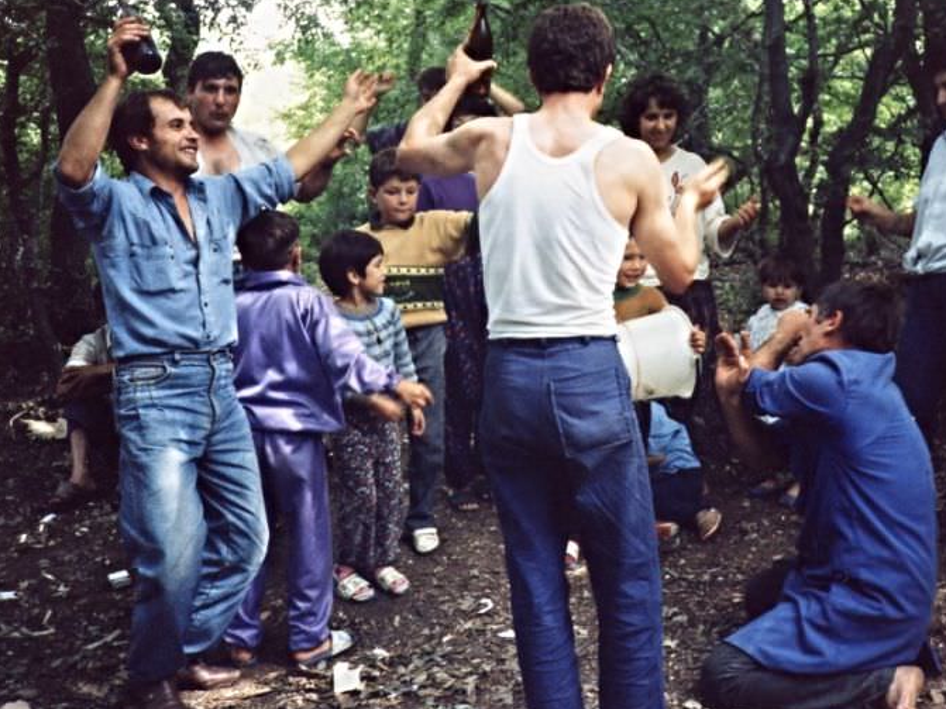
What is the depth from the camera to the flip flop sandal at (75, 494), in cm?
560.9
